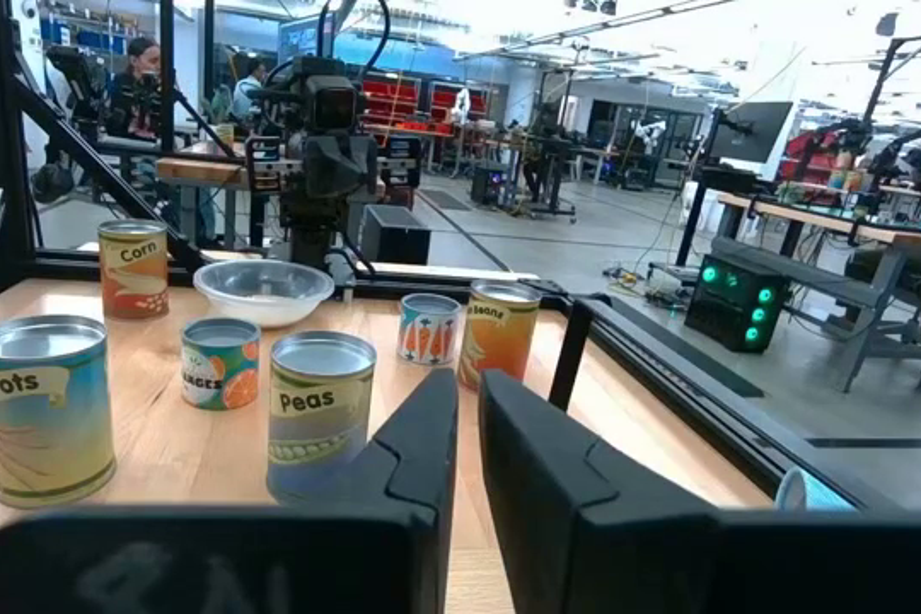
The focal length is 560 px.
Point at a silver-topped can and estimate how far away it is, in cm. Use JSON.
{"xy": [321, 359], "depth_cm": 34.3}
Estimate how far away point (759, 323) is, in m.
3.20
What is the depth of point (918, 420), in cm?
263.4
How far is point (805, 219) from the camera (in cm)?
277.5
